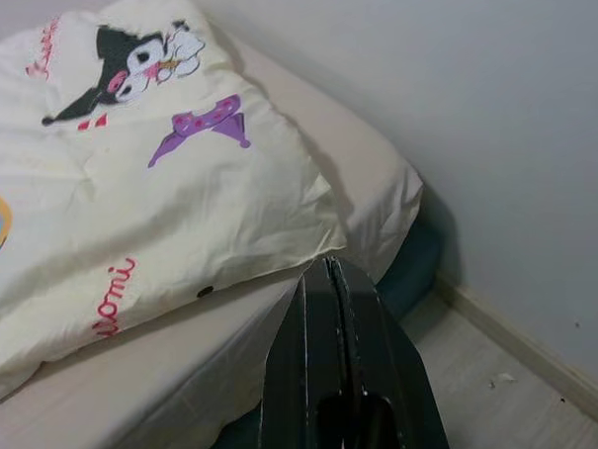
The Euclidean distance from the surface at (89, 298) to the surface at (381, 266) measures 364 mm.
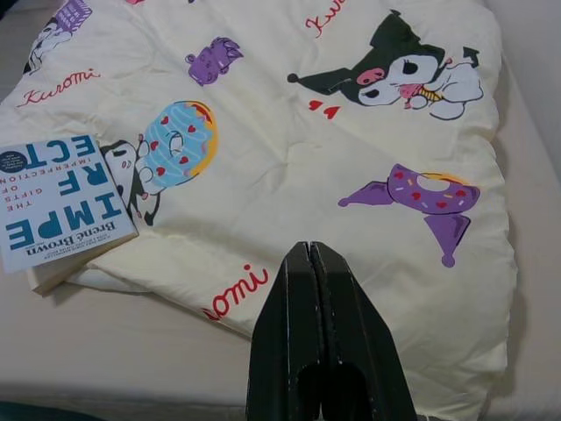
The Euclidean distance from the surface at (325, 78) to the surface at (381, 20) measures 128 mm.
